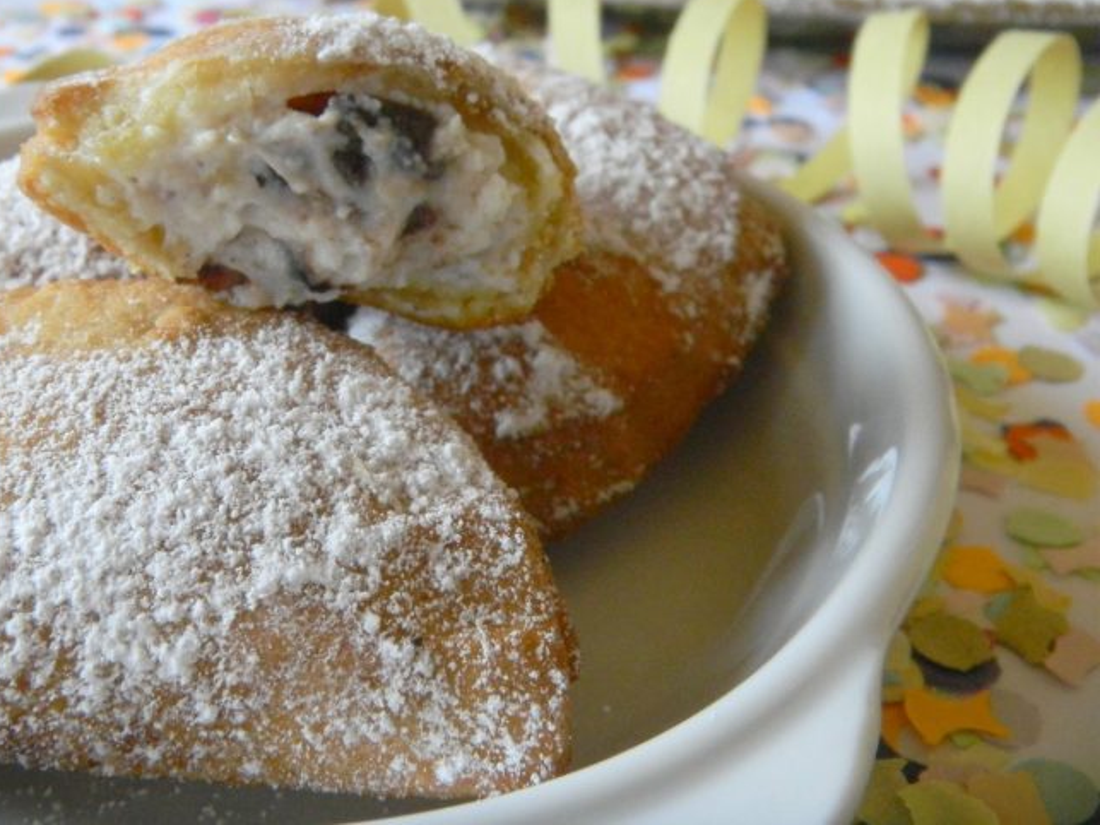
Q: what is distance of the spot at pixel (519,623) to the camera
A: It's about 20 cm away.
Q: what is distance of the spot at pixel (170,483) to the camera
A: It's about 20 cm away.
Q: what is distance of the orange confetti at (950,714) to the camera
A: It's about 22 cm away.
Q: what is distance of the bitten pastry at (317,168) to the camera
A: It's about 22 cm away.
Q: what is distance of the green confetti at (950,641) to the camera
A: It's about 23 cm away.
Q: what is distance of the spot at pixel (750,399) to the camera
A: It's about 26 cm away.
